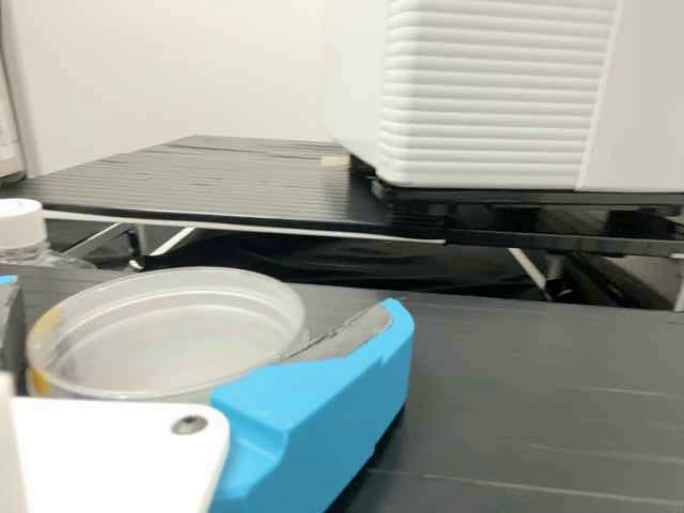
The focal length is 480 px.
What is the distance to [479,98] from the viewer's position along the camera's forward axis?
28.7 centimetres

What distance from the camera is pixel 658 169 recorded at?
1.035ft

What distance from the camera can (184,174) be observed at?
21.01 inches

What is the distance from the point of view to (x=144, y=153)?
0.663 metres

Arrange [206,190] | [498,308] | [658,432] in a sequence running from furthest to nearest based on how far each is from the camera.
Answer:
[206,190], [498,308], [658,432]

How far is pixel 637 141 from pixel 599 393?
0.682 feet

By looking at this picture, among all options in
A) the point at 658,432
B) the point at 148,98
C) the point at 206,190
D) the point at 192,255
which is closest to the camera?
the point at 658,432

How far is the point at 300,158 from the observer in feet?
2.266

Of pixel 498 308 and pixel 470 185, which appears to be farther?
pixel 470 185

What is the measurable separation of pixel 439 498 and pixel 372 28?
0.987 ft

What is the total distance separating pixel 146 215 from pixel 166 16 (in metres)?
0.716

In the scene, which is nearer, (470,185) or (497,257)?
(470,185)

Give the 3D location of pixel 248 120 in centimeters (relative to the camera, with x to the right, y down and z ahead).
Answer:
(-19.1, -27.7, 98.6)

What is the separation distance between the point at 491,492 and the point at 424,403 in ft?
0.122

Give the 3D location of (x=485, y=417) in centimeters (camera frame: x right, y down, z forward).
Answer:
(4.5, 5.1, 15.1)

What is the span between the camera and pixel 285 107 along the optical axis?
973 mm

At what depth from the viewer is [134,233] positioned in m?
0.694

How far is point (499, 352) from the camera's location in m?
0.189

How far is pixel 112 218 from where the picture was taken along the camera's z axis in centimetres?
38.7

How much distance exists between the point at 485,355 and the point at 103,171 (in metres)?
0.478

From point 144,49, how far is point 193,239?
0.424 metres

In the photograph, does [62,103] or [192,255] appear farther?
[62,103]

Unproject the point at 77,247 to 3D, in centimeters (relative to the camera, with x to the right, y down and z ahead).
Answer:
(-29.9, -1.0, 54.9)
